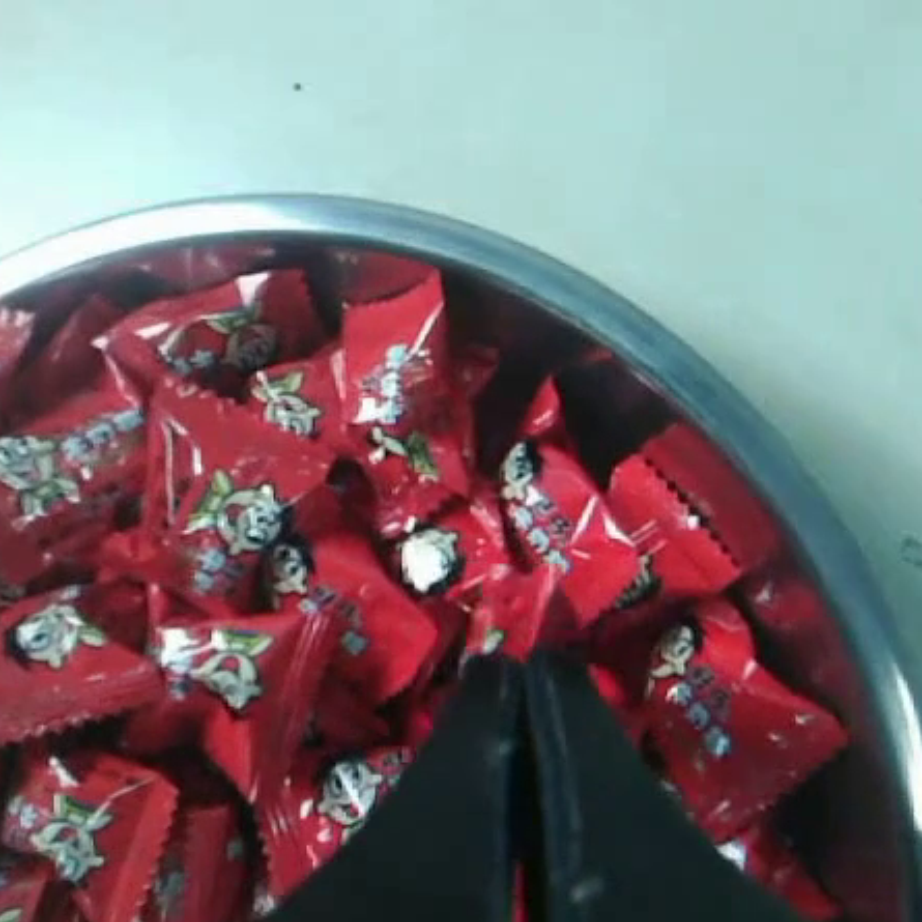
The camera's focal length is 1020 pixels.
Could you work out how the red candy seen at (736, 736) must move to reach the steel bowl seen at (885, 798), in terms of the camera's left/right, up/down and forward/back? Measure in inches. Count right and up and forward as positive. 0.7, -0.2, -0.5
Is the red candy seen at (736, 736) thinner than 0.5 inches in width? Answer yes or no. No.
